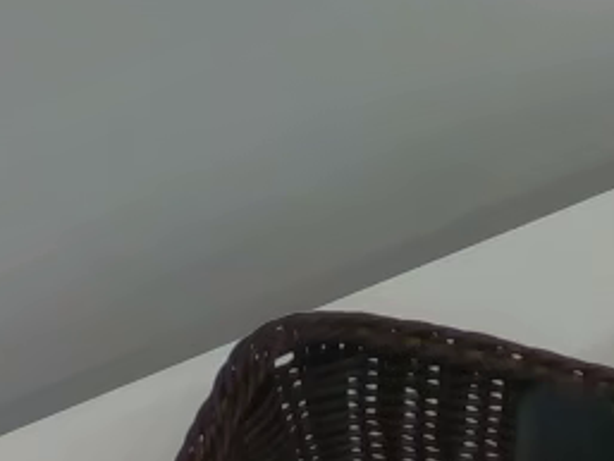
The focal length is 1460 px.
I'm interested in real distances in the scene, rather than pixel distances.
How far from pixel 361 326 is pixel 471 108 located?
25.1 centimetres

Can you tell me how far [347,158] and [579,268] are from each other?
0.133m

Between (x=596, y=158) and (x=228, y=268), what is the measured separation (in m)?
0.235

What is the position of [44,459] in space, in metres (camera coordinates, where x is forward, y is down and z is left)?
(0.683, 0.105, 0.120)

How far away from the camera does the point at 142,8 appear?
2.115 feet

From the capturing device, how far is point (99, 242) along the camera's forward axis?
72.3 centimetres

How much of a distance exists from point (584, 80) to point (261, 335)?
0.321 metres

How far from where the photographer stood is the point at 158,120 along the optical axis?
2.267ft

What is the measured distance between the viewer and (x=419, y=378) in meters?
0.565

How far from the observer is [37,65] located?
25.21 inches

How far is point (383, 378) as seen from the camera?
571 millimetres

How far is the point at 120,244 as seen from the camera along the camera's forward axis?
0.731 metres

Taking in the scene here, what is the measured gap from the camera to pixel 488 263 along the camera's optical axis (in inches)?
29.45

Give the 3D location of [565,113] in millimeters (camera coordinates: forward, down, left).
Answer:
(818, -66, -146)

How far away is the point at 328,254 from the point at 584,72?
0.572ft

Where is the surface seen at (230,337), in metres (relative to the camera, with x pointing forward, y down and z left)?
(0.807, 0.059, 0.042)

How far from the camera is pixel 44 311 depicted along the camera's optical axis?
736 mm
